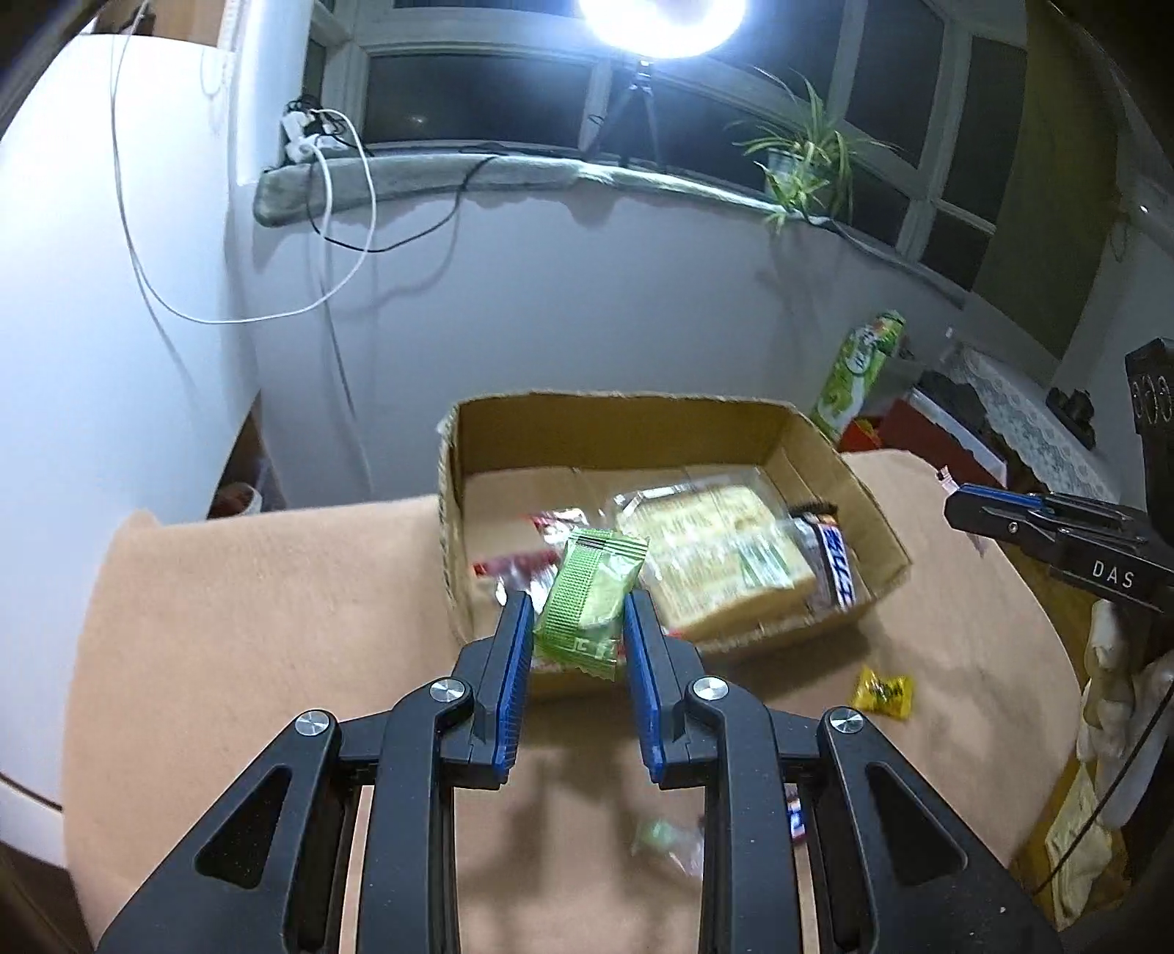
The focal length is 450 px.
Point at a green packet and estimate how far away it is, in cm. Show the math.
Position in the image: (588, 606)
Edge pixels: (549, 591), (623, 608)
Apparent span = √((623 - 549)² + (608 - 591)²) = 76 px
Real span ≈ 2.0 cm
Distance = focal length · real span / apparent span = 450 · 2.0 / 76 = 11.8 cm
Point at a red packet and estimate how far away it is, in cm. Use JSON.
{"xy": [514, 562], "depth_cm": 21.3}
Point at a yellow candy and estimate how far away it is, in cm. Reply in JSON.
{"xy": [883, 692], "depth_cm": 20.8}
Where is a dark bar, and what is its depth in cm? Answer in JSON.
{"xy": [833, 562], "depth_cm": 24.4}
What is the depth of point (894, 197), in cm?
130.4
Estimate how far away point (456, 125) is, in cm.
93.4
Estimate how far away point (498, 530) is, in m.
0.267
